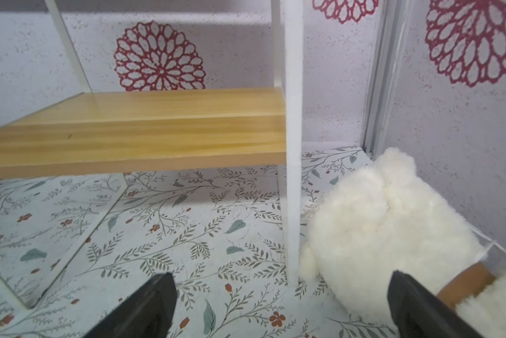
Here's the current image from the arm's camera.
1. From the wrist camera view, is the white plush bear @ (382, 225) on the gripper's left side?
no
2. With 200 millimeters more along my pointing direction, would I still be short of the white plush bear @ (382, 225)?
no
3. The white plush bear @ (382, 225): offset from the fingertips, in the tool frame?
92 millimeters right, 62 millimeters down and 104 millimeters forward
